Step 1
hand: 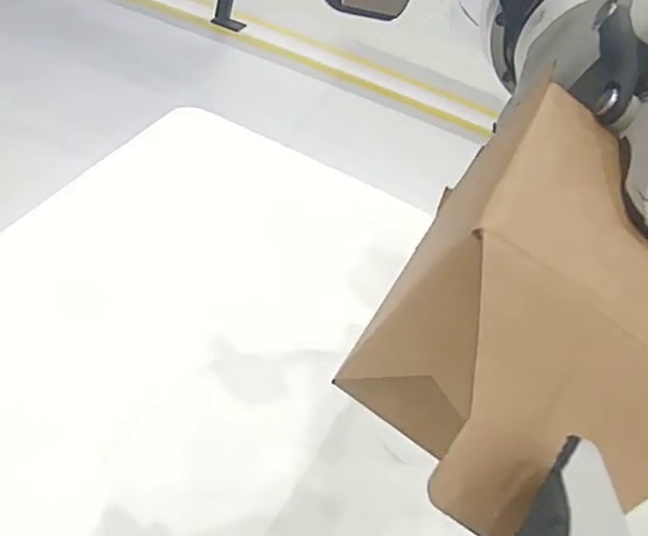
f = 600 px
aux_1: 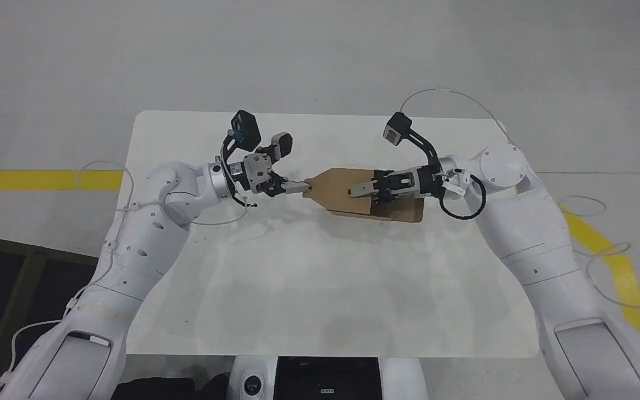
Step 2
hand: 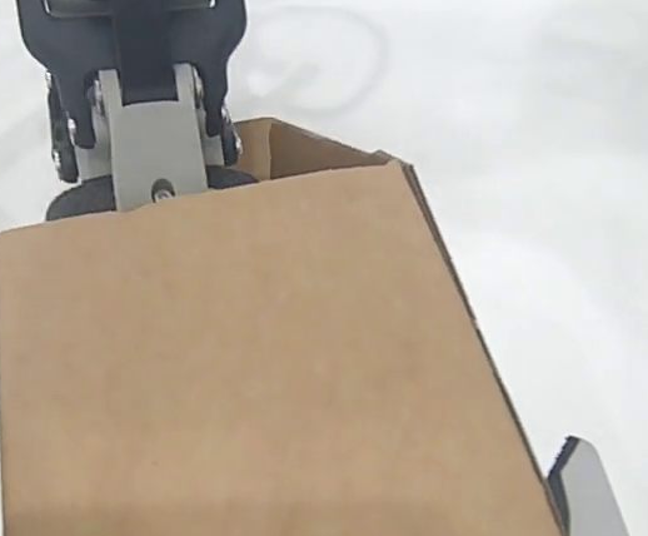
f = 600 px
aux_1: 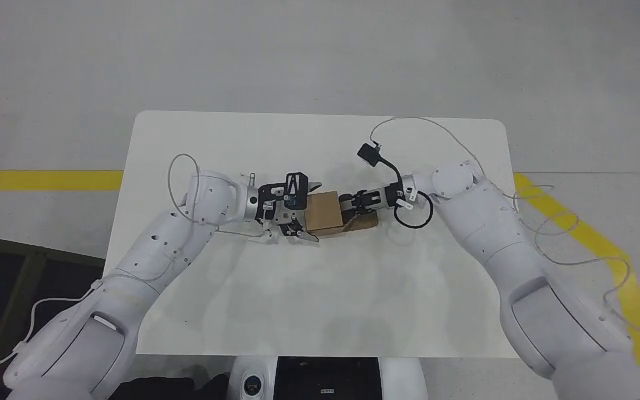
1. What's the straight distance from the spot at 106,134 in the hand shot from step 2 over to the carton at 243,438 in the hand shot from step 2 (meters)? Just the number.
0.08
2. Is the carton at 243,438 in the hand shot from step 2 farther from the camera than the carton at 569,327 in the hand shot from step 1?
no
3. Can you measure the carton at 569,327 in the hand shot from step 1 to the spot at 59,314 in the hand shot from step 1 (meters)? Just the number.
0.30
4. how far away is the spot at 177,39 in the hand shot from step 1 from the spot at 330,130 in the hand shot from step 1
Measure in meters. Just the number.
0.84
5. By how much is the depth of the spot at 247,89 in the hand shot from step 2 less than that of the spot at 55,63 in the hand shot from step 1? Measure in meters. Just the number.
1.92
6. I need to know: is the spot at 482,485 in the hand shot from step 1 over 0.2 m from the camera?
no
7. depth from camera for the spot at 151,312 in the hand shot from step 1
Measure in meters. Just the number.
0.39
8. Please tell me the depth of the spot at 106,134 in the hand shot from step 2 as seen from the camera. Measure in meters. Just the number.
0.14
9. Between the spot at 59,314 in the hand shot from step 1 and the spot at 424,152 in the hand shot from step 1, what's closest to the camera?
spot at 59,314 in the hand shot from step 1
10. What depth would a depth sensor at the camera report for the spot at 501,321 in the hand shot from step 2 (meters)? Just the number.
0.20
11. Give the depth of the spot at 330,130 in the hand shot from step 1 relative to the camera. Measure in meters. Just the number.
2.49
